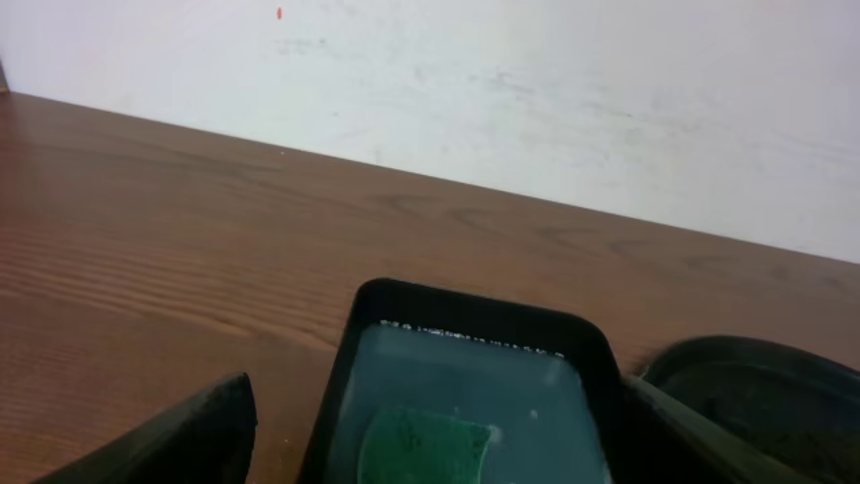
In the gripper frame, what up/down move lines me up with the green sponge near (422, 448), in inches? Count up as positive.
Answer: -5.2
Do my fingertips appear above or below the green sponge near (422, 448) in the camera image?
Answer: above
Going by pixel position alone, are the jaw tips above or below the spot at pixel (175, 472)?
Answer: above
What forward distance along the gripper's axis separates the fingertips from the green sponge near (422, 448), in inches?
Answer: 3.6
